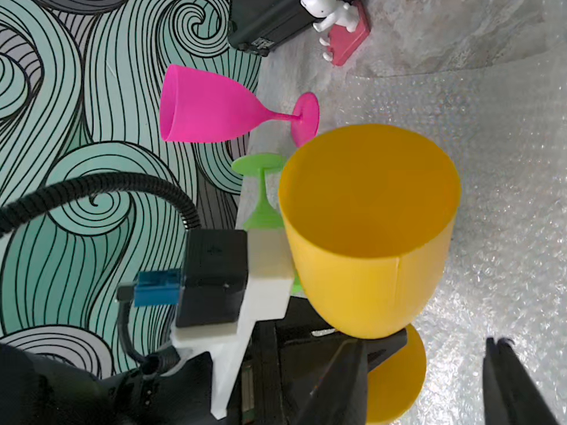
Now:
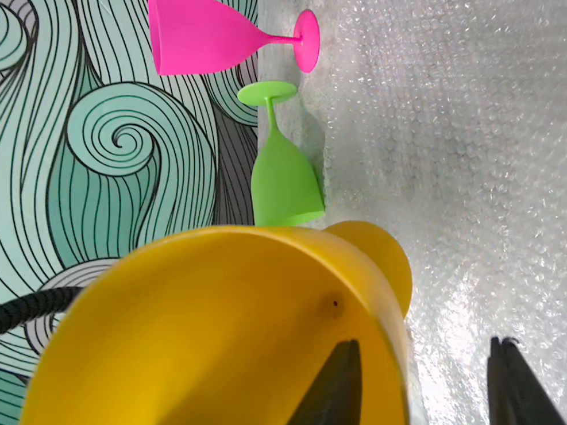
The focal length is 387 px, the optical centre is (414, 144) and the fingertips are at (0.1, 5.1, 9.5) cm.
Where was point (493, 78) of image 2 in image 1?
[483, 172]
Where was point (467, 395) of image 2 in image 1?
out of view
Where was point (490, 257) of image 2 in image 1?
[474, 337]
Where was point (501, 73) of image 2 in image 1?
[491, 169]
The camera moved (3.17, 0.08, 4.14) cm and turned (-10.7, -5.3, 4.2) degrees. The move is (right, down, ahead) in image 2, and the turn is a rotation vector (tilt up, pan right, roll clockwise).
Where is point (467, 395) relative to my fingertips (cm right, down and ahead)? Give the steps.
Same point in image 1: out of view, so can't triangulate
Depth by eye ≈ 31.2 cm
Right of the camera ≈ 4.3 cm
Down from the camera ≈ 18.9 cm
From the fingertips = (right, down, depth) − fingertips = (4.3, 18.9, 31.2) − (0.1, 5.1, 9.5) = (4.2, 13.8, 21.7) cm
Between the fingers? no
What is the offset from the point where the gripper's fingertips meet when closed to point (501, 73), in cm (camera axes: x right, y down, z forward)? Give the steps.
Same point in image 1: (491, 169)
Lens distortion: small
Corrected for the turn = (491, 169) rotated by (10.7, 5.3, -4.2) degrees = (529, 89)
Shift in x = 529 − 501 = 28 px
Pixels from centre = 529 − 414 = 115 px
Depth = (focal length × move right − pixels from centre × move ahead) ÷ shift = (387 × 3.17 − 115 × 4.14) ÷ 28 = (1226.79 − 476.1) ÷ 28 = 750.69 ÷ 28 = 26.8 cm
Right of the camera ≈ 6.1 cm
Down from the camera ≈ -4.6 cm
From the fingertips = (right, down, depth) − fingertips = (6.1, -4.6, 26.8) − (0.1, 5.1, 9.5) = (6.0, -9.7, 17.3) cm
Between the fingers? no
